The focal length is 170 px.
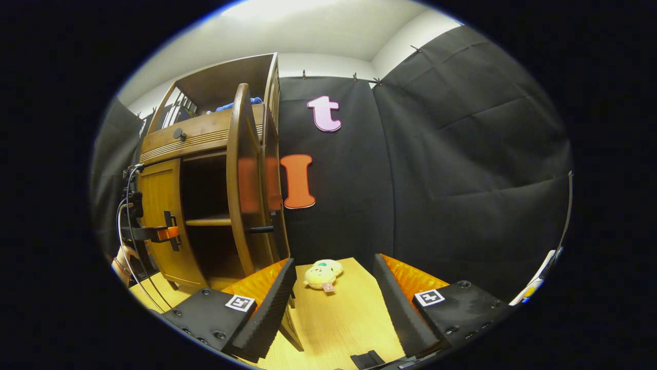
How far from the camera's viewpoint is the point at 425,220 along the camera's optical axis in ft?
2.492

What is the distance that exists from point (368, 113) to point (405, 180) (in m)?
0.591

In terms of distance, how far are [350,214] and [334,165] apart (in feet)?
1.167

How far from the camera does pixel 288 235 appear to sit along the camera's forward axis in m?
0.941

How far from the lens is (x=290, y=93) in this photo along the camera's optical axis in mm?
959

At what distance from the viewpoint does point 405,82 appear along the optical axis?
2.576 ft

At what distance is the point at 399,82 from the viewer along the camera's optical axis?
842mm

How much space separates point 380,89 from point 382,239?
1.266m

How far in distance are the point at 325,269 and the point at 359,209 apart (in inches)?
18.51

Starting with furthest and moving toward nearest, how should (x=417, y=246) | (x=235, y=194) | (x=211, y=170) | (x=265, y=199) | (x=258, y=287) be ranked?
(x=417, y=246) → (x=211, y=170) → (x=265, y=199) → (x=235, y=194) → (x=258, y=287)

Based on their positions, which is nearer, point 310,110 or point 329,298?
point 329,298

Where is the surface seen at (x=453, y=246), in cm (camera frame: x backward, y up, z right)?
(-56.7, -30.8, 58.0)

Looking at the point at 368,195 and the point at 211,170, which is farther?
the point at 368,195

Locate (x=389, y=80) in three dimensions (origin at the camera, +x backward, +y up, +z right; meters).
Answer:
(-0.928, 0.925, 0.451)

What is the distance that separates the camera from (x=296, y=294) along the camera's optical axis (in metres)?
0.563

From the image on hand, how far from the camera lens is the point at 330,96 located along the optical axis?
1.013m

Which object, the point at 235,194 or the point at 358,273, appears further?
the point at 358,273

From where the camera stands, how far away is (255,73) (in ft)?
1.860

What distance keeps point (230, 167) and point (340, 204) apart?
86.4 cm

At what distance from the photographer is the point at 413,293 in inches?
2.84

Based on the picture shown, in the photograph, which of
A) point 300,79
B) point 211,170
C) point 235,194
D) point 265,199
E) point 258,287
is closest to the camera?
point 258,287

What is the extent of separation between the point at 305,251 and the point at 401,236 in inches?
24.11

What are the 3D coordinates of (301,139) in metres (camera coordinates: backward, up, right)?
(-0.956, 0.344, -0.175)
